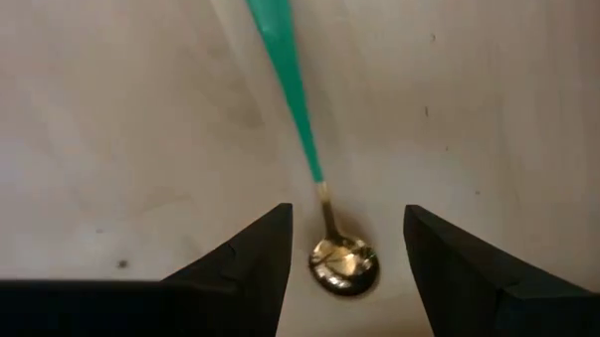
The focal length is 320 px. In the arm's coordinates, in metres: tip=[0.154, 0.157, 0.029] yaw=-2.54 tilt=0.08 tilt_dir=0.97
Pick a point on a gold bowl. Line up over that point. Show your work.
Gold bowl: pixel (342, 262)
Spot straight below the gripper: (348, 167)
Gap right in the image ~ 0.000 m
Gap up in the image ~ -0.048 m
Image right, in the arm's axes = (cos(yaw), sin(yaw)) = (cos(-2.54), sin(-2.54)) = (-0.824, -0.566)
Image up, in the arm's axes = (-sin(yaw), cos(yaw)) = (0.566, -0.824)
Move = gap right * image right + gap up * image up = 0.000 * (-0.824, -0.566) + (-0.048) * (0.566, -0.824) = (-0.027, 0.040) m
Goal = tip + move = (0.154, 0.157) + (-0.027, 0.040) = (0.127, 0.197) m
Length of the move = sqrt((-0.027)**2 + 0.040**2) = 0.048 m
Lined up to begin with (within 0.02 m)? 0.048 >= 0.02, so no
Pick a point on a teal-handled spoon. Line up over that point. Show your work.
Teal-handled spoon: pixel (289, 88)
Spot straight below the gripper: (348, 167)
Gap right in the image ~ -0.026 m
Gap up in the image ~ 0.035 m
Image right, in the arm's axes = (cos(yaw), sin(yaw)) = (cos(-2.54), sin(-2.54)) = (-0.824, -0.566)
Image up, in the arm's axes = (-sin(yaw), cos(yaw)) = (0.566, -0.824)
Move = gap right * image right + gap up * image up = -0.026 * (-0.824, -0.566) + 0.035 * (0.566, -0.824) = (0.041, -0.014) m
Goal = tip + move = (0.154, 0.157) + (0.041, -0.014) = (0.195, 0.143) m
Length of the move = sqrt(0.041**2 + (-0.014)**2) = 0.043 m
Lined up to begin with (within 0.02 m)? 0.043 >= 0.02, so no
